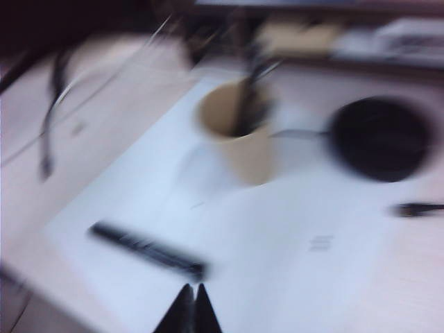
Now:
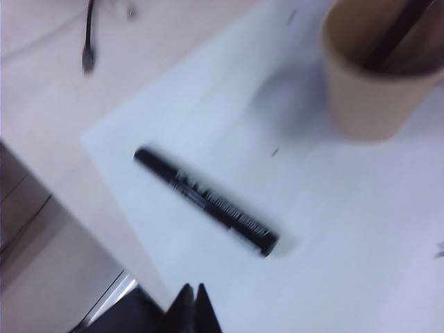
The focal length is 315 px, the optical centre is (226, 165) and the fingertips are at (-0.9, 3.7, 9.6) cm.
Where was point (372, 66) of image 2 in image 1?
[236, 134]
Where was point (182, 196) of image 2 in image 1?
[130, 254]
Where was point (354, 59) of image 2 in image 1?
[223, 132]
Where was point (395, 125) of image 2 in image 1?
[267, 167]
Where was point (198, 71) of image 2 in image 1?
[133, 161]
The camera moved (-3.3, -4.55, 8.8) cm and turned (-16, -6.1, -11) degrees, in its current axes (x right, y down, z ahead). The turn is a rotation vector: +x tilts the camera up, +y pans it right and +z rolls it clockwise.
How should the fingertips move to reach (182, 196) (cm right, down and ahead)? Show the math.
In image 1: (130, 254)
Lens distortion: small
Corrected for the turn = (130, 254) rotated by (16, 6.1, 11) degrees = (162, 148)
Disparity in y = 148 − 196 = -48 px
Pixels from centre = 148 − 165 = -17 px
Depth = (focal length × move down − pixels from centre × move ahead) ÷ disparity = (315 × (-4.55) − (-17) × 8.8) ÷ (-48) = (-1433.25 − (-149.6)) ÷ (-48) = -1283.65 ÷ (-48) = 26.7 cm
Right of the camera = (x − centre x) × depth ÷ focal length = (182 − 226) × 26.7 ÷ 315 = -3.7 cm
Down from the camera = (y − centre y) × depth ÷ focal length = (196 − 165) × 26.7 ÷ 315 = 2.6 cm
Offset = (right, down, depth) − fingertips = (-3.7, 2.6, 26.7) − (-0.9, 3.7, 9.6) = (-2.8, -1.1, 17.1) cm
Between the fingers? no
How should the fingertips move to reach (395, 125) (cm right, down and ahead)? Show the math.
In image 1: (267, 167)
Lens distortion: small
Corrected for the turn = (267, 167) rotated by (16, 6.1, 11) degrees = (311, 88)
Disparity in x = 311 − 395 = -84 px
Pixels from centre = 311 − 226 = 85 px
Depth = (focal length × move right − pixels from centre × move ahead) ÷ disparity = (315 × (-3.3) − 85 × 8.8) ÷ (-84) = (-1039.5 − 748) ÷ (-84) = -1787.5 ÷ (-84) = 21.3 cm
Right of the camera = (x − centre x) × depth ÷ focal length = (395 − 226) × 21.3 ÷ 315 = 11.4 cm
Down from the camera = (y − centre y) × depth ÷ focal length = (125 − 165) × 21.3 ÷ 315 = -2.7 cm
Offset = (right, down, depth) − fingertips = (11.4, -2.7, 21.3) − (-0.9, 3.7, 9.6) = (12.3, -6.4, 11.7) cm
Between the fingers? no
